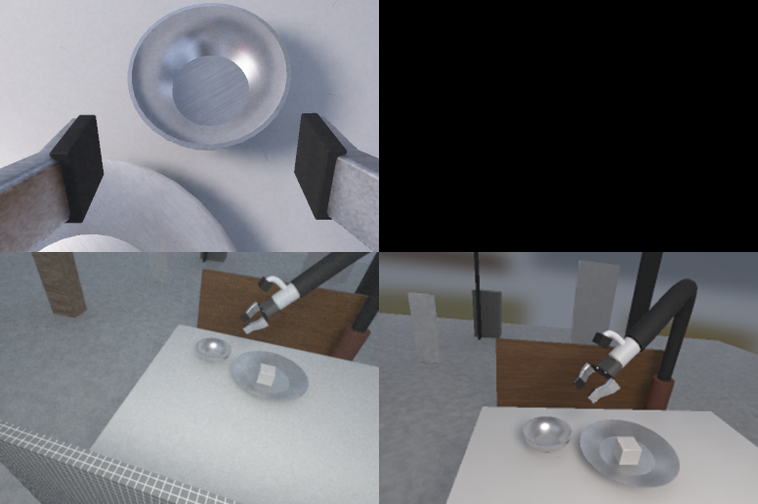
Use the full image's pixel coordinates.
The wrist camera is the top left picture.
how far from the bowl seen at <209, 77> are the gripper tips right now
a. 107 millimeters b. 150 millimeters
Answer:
b. 150 millimeters
